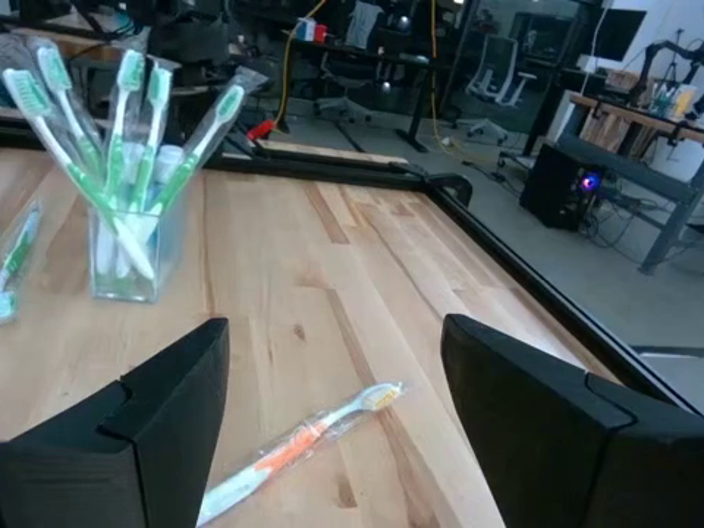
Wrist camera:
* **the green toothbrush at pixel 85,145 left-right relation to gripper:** left
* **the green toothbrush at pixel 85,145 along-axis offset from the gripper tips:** 22 centimetres
